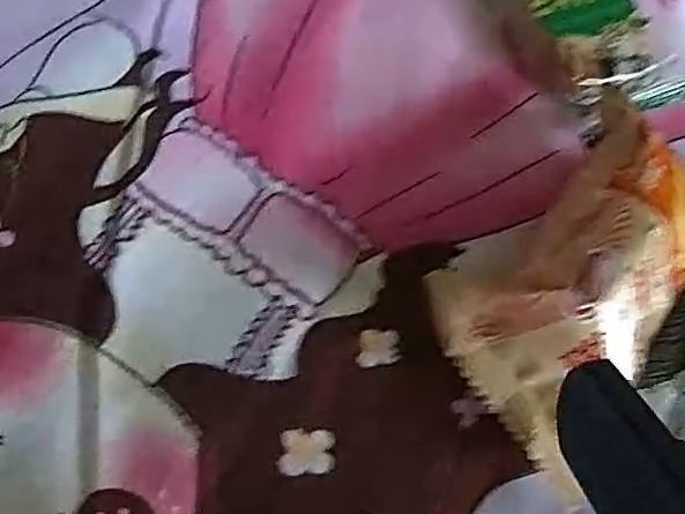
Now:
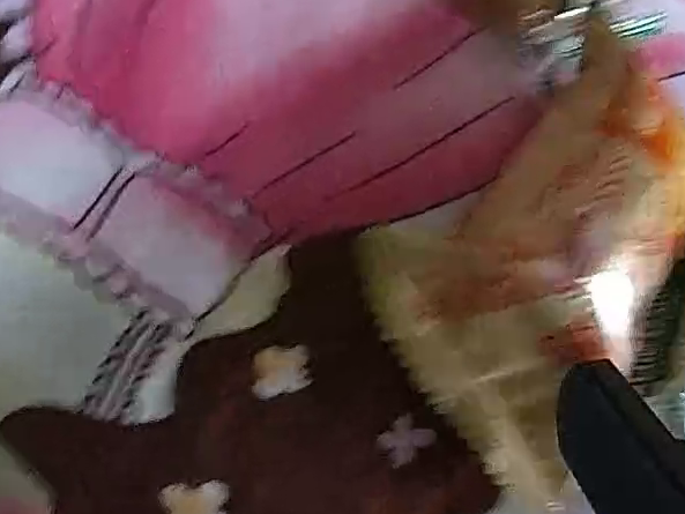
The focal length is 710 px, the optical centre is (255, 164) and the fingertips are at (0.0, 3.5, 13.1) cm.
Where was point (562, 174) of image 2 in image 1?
[579, 222]
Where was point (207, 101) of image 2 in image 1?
[326, 143]
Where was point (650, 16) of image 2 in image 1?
[682, 81]
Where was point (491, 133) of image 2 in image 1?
[540, 178]
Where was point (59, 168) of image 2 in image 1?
[214, 187]
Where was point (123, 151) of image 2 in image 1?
[262, 179]
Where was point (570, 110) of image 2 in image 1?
[592, 167]
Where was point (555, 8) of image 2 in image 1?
[600, 75]
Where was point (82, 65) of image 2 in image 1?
[231, 112]
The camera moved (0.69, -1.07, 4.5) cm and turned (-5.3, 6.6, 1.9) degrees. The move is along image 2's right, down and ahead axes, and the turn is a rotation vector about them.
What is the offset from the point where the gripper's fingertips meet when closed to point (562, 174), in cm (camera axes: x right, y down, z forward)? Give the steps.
Same point in image 1: (579, 222)
Lens distortion: too large to triangulate
Estimated depth ≈ 12.4 cm
Right of the camera ≈ 5.7 cm
Down from the camera ≈ 0.2 cm
Offset = (right, down, depth) - fingertips = (5.7, 0.2, 12.4) - (0.0, 3.5, 13.1) = (5.7, -3.3, -0.7) cm
Between the fingers? no
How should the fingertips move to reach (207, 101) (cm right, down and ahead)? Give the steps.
Same point in image 1: (326, 143)
Lens distortion: small
With the camera's turn undone = (326, 143) rotated by (5.3, -6.6, -1.9) degrees = (242, 76)
Disparity in x = 242 - 207 = 35 px
Pixels from centre = 242 - 255 = -13 px
Depth = (focal length × move right - pixels from centre × move ahead) / disparity = (710 × 0.69 - (-13) × 4.5) / 35 = (489.9 - (-58.5)) / 35 = 548.4 / 35 = 15.7 cm
Right of the camera = (x - centre x) × depth / focal length = (207 - 255) × 15.7 / 710 = -1.1 cm
Down from the camera = (y - centre y) × depth / focal length = (101 - 164) × 15.7 / 710 = -1.4 cm
Offset = (right, down, depth) - fingertips = (-1.1, -1.4, 15.7) - (0.0, 3.5, 13.1) = (-1.1, -4.9, 2.6) cm
Between the fingers? no
